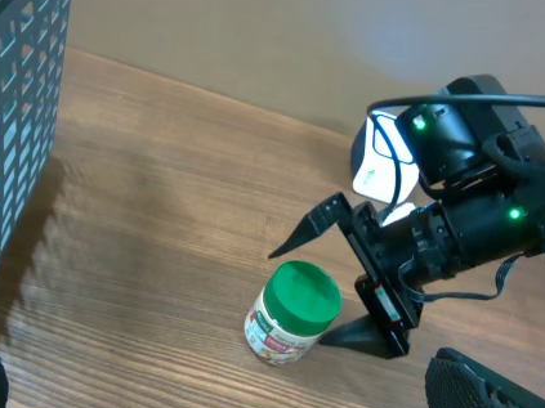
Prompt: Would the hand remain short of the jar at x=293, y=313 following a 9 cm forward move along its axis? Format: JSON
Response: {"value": true}

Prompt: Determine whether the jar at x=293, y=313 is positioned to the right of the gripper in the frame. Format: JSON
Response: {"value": true}

